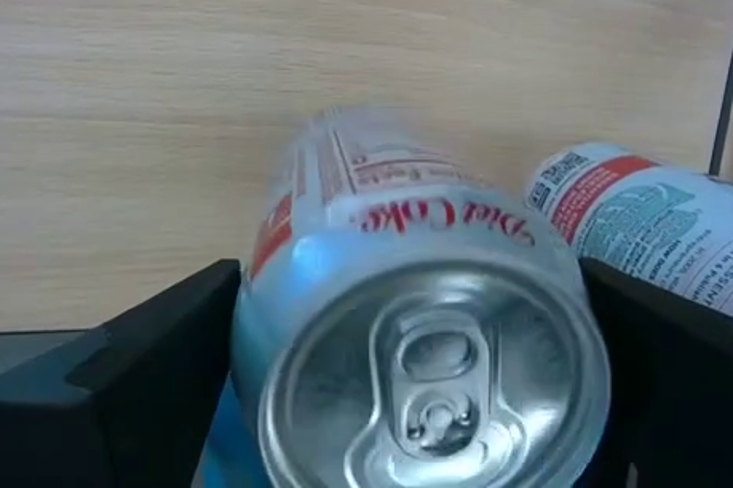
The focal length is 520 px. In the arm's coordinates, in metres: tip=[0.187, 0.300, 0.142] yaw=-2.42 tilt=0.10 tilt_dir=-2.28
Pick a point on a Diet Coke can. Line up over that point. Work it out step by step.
Diet Coke can: pixel (417, 345)
Where the gripper would land: (413, 289)
Gap right in the image ≈ -0.006 m
Gap up in the image ≈ 0.009 m (measured in the arm's xy plane; from this camera angle, the point appears below the landing spot)
Image right, in the arm's axes = (cos(yaw), sin(yaw)) = (cos(-2.42), sin(-2.42)) = (-0.751, -0.661)
Image up, in the arm's axes = (-sin(yaw), cos(yaw)) = (0.661, -0.751)
Move = gap right · image right + gap up · image up = -0.006 · (-0.751, -0.661) + 0.009 · (0.661, -0.751) = (0.010, -0.003) m
New position = tip + move = (0.187, 0.300) + (0.010, -0.003) = (0.197, 0.297) m
Length of the move = √(0.010² + (-0.003)²) = 0.010 m
Lined up before the move (within 0.02 m)? 0.010 < 0.02, so yes
